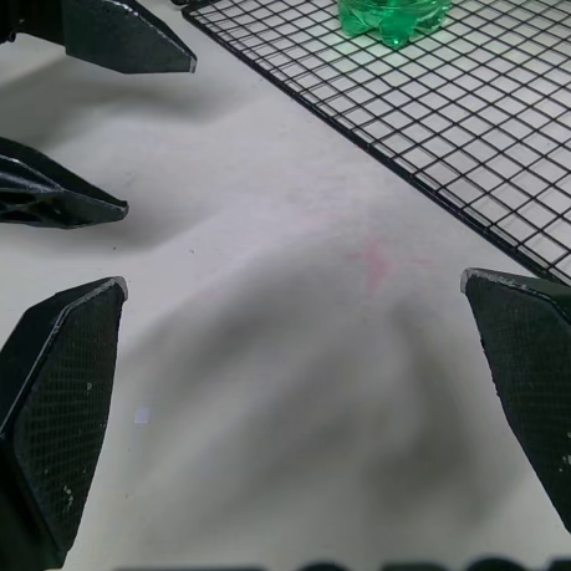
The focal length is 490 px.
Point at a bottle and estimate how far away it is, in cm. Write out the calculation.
Pixel: (401, 5)
Edges: (340, 11), (447, 11)
Size in the image = 447 - 340 = 107 px
Actual size: about 5.5 cm
Depth = focal length * actual size / size in the image = 490 * 5.5 / 107 = 25.2 cm
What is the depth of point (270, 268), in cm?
17.5
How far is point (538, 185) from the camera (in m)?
0.193
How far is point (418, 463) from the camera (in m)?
0.130
